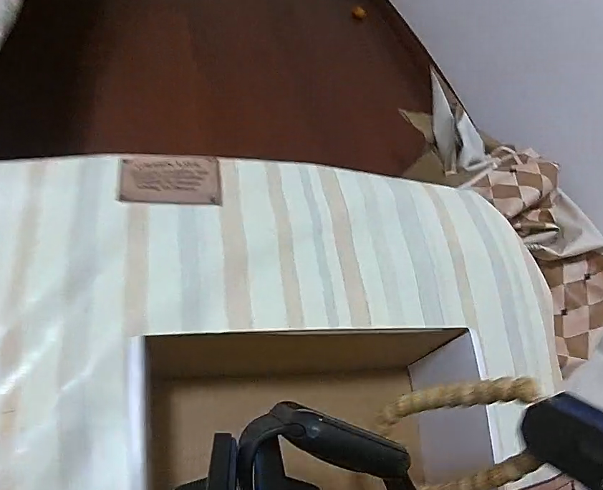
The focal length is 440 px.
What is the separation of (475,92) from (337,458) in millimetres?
1245

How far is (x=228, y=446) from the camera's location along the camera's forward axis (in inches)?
4.08

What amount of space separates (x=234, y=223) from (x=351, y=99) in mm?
987

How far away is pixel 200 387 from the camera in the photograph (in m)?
0.24

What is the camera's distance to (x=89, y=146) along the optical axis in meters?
0.87

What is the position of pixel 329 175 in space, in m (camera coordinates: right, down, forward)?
(0.024, -0.056, 0.355)

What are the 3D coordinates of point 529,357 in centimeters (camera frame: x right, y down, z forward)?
(19.2, 8.2, 32.1)

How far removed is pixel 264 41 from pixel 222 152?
51.6 cm

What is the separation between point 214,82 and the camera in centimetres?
107.6

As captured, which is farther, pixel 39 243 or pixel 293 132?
pixel 293 132

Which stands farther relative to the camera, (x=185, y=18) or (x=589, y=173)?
(x=185, y=18)

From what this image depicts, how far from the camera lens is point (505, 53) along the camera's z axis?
3.277ft

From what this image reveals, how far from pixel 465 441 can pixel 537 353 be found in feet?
0.50

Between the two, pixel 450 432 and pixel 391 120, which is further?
pixel 391 120

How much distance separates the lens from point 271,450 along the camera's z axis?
10.2cm

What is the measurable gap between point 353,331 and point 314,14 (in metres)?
1.50

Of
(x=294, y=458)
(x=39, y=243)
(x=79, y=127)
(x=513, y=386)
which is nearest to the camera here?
(x=513, y=386)

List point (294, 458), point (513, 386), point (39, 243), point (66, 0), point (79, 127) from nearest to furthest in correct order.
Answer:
point (513, 386) < point (294, 458) < point (39, 243) < point (79, 127) < point (66, 0)

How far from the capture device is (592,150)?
2.553ft

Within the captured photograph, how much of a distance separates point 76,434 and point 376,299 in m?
0.21

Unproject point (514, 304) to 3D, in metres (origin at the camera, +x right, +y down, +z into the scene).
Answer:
(0.181, 0.042, 0.339)

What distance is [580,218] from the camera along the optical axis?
73.2 cm

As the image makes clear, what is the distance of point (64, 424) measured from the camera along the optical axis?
20.3 centimetres
